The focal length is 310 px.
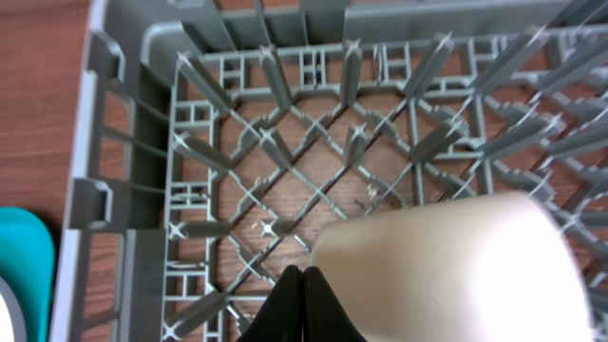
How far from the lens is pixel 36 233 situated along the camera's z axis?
0.272 meters

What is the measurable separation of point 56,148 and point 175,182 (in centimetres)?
13.5

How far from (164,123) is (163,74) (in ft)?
0.136

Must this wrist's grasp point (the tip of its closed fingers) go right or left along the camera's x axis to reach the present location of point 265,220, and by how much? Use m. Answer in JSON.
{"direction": "left", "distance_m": 0.028}

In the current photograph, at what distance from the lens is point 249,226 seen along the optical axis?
258 millimetres

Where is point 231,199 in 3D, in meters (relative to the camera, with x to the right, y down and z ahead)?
(-0.060, 0.026, 0.263)

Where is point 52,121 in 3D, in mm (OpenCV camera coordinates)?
(-241, -47, 296)

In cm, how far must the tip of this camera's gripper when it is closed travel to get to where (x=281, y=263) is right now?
16.1

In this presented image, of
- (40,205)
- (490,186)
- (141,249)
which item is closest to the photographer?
(141,249)

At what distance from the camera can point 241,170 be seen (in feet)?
0.882

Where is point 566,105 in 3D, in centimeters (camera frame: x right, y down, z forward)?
(21.0, -5.1, 24.2)

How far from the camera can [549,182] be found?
24.2 centimetres

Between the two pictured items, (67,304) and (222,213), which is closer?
(67,304)

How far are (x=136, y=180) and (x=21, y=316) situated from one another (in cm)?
16.0

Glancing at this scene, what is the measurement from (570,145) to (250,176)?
0.240m

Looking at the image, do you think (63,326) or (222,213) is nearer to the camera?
(63,326)

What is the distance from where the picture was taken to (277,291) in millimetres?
75

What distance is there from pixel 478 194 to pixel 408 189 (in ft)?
0.178

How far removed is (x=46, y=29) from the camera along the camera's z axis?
31.8 cm

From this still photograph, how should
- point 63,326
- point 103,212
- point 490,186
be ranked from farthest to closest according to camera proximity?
1. point 490,186
2. point 103,212
3. point 63,326

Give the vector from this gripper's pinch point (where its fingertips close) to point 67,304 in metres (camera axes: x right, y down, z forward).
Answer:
(-0.123, 0.036, 0.067)

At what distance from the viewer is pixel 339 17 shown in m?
0.236

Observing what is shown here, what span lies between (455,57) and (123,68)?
0.870 feet

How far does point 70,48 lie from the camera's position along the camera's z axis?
31.0 centimetres

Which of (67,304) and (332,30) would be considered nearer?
(67,304)

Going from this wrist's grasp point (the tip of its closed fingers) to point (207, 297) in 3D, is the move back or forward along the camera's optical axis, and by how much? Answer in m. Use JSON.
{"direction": "forward", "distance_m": 0.122}

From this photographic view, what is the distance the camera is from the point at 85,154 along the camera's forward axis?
0.583 ft
